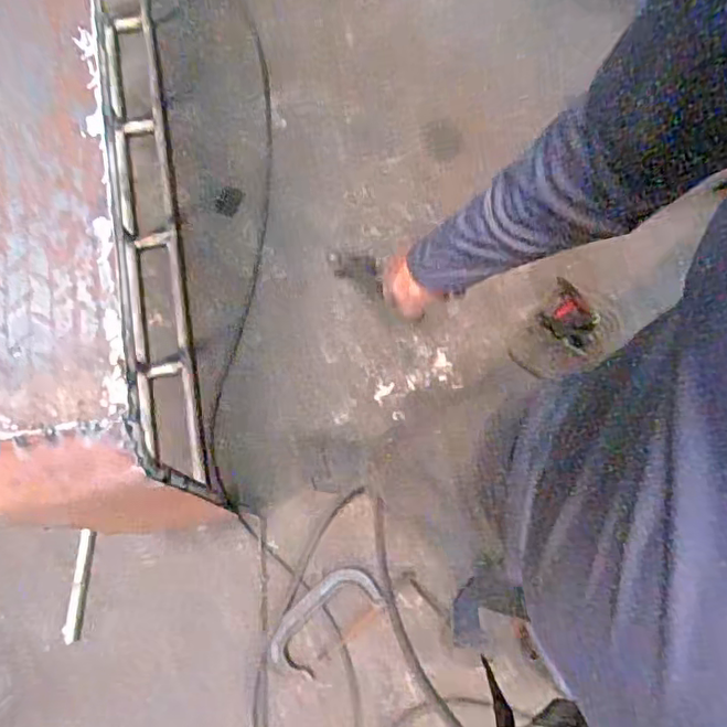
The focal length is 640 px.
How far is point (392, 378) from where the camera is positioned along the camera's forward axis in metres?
1.452

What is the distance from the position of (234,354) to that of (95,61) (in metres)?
0.826

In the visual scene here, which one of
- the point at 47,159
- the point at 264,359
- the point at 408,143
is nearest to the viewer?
the point at 47,159

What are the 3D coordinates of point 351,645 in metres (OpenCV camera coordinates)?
(-0.027, 0.549, 1.270)

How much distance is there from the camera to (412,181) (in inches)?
68.62

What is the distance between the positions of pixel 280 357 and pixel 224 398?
160 millimetres

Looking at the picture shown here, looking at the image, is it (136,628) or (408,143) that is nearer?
(136,628)

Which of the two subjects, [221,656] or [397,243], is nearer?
[221,656]

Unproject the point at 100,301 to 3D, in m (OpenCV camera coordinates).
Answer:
(-0.262, -0.061, 0.613)

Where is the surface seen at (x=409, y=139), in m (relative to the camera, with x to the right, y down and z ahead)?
(0.115, -0.571, 1.626)

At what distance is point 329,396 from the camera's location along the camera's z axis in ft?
4.703

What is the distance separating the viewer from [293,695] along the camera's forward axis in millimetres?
1256

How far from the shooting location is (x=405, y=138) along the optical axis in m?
1.621

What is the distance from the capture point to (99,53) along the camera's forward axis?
2.289 ft

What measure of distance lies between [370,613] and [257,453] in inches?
15.36

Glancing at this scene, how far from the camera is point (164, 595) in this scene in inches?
49.93

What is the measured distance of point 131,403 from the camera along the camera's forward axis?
1.953ft

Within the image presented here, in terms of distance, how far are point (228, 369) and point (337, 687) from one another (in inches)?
27.05

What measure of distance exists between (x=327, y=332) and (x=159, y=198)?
517mm

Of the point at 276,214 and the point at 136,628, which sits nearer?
the point at 136,628

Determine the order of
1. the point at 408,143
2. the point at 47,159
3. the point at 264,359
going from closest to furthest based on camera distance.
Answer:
1. the point at 47,159
2. the point at 264,359
3. the point at 408,143

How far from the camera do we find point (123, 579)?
125.2cm

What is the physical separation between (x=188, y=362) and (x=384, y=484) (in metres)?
0.515
